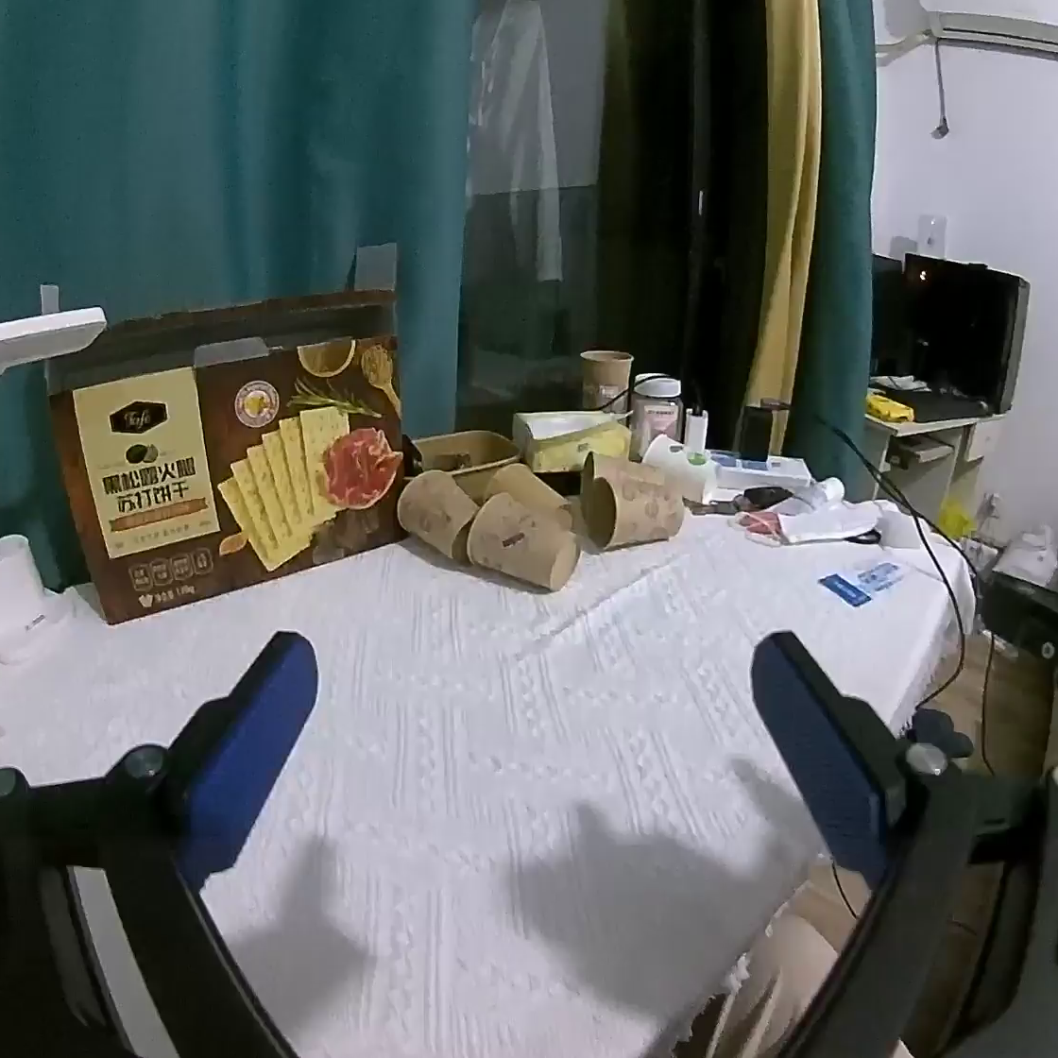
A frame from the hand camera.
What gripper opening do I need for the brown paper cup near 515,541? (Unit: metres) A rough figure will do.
0.06 m

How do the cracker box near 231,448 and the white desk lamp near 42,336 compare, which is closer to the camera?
It looks like the white desk lamp is nearer.

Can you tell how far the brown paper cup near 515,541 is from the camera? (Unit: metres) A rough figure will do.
That's 0.50 m.

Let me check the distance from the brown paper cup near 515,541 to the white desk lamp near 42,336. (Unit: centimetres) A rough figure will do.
Estimated: 41 cm.

